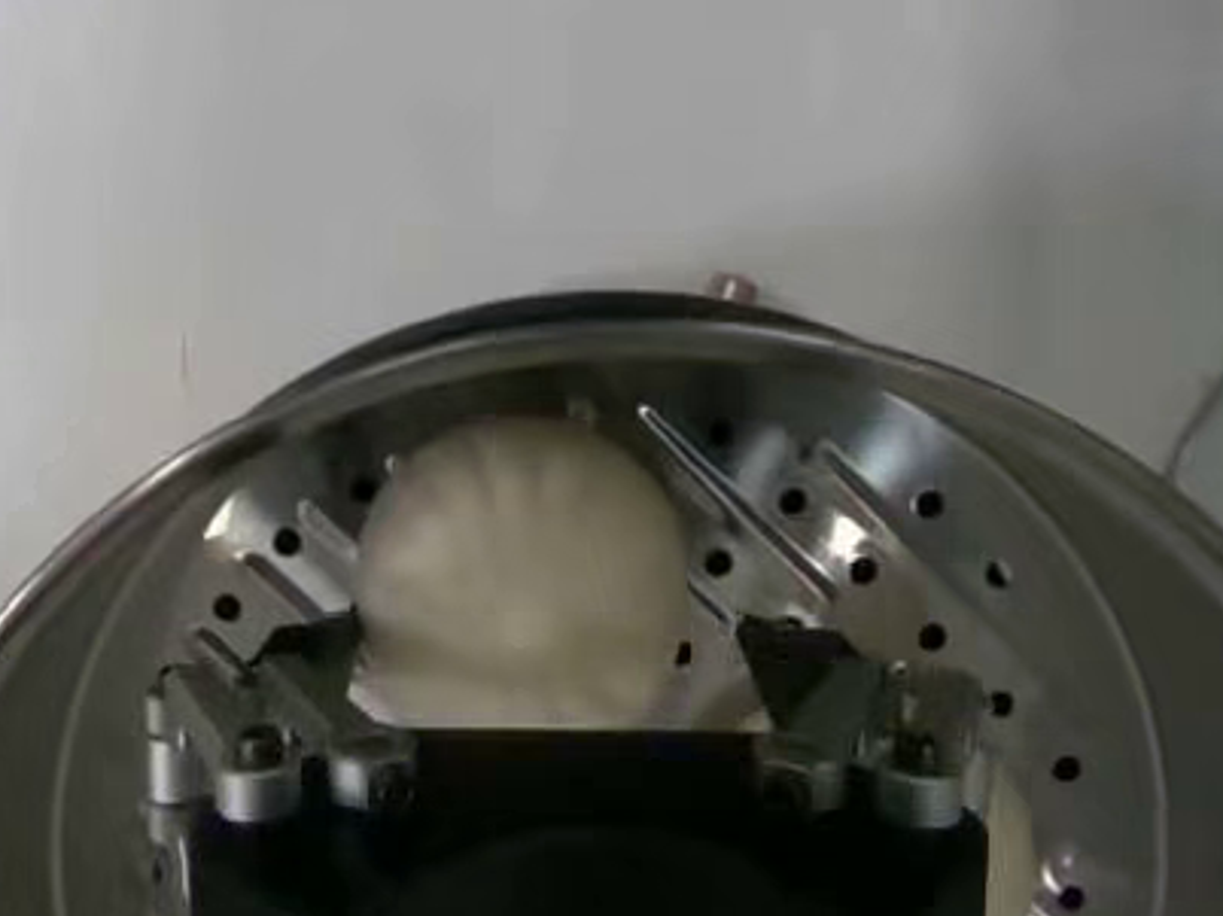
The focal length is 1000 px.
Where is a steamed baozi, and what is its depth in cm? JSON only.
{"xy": [524, 582], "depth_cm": 20.0}
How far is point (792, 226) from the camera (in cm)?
37.6
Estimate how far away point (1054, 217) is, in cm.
37.4
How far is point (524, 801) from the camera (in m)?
0.149
